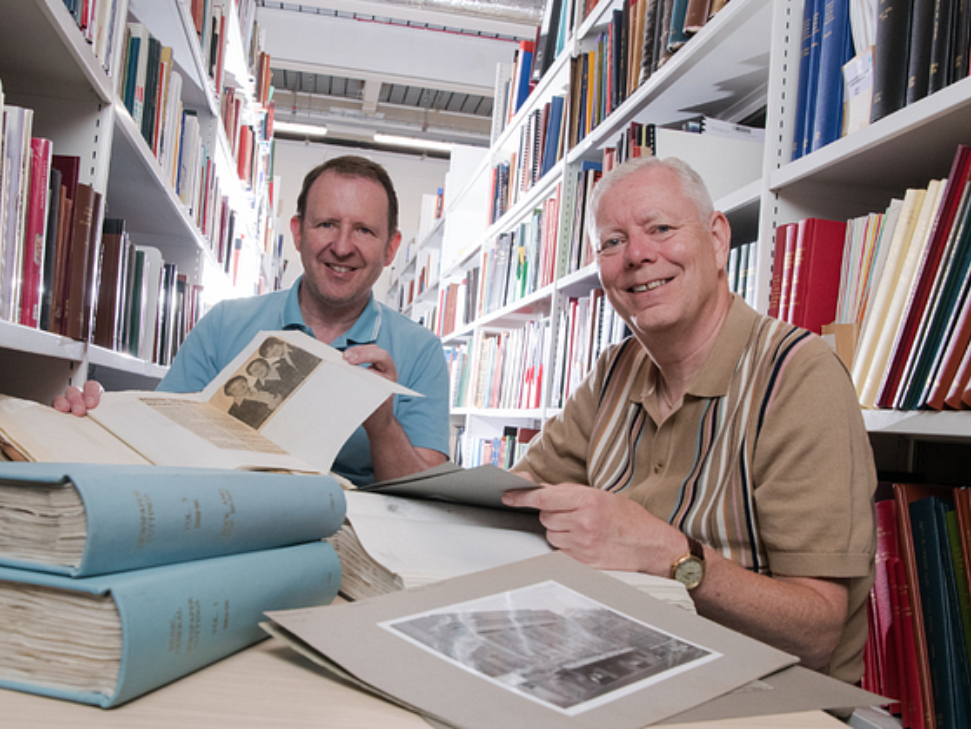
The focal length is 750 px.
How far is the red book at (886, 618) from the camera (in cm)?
105.3
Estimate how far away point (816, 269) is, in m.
1.214
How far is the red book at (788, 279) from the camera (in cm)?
127.1
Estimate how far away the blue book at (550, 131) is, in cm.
276.6
